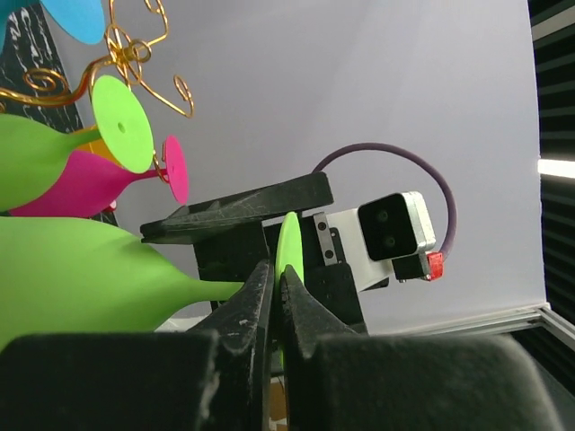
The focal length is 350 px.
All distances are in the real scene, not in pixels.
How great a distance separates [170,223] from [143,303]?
3.9 centimetres

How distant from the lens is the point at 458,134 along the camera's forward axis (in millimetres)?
735

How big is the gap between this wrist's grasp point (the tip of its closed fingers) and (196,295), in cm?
4.5

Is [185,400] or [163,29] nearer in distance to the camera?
[185,400]

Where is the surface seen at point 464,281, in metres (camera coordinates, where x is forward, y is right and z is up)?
(0.821, 0.431, -0.149)

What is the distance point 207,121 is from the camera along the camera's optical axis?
2.596 feet

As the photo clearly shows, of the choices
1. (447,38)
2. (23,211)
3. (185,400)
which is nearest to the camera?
(185,400)

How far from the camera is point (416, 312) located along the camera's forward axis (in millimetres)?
855

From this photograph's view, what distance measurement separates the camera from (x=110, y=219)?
793 millimetres

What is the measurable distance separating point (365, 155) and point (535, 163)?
1.174 feet

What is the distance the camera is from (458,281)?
2.698ft

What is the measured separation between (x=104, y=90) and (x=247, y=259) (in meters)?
0.16

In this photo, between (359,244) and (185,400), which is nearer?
(185,400)

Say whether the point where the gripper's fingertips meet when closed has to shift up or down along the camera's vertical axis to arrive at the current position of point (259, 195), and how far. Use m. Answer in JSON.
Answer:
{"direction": "up", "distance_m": 0.033}

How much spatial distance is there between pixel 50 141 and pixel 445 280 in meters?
0.82

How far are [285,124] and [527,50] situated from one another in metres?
0.50

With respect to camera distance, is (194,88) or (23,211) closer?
(23,211)

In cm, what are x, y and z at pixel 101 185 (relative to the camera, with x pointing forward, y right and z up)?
(36.6, -18.7, 3.4)

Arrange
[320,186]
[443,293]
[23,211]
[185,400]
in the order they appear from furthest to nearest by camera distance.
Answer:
1. [443,293]
2. [23,211]
3. [320,186]
4. [185,400]

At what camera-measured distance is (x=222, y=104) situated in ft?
2.56

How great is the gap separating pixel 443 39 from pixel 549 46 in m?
1.70

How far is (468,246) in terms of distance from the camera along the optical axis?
31.31 inches

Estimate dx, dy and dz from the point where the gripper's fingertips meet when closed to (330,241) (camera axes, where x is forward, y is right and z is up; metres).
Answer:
(0.095, 0.036, 0.002)

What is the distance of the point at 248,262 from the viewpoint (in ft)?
0.78

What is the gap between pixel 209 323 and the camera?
78mm

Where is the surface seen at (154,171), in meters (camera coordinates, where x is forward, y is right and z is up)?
(0.371, -0.134, 0.049)

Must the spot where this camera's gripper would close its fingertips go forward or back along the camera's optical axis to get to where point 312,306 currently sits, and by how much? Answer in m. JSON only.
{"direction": "back", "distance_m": 0.059}
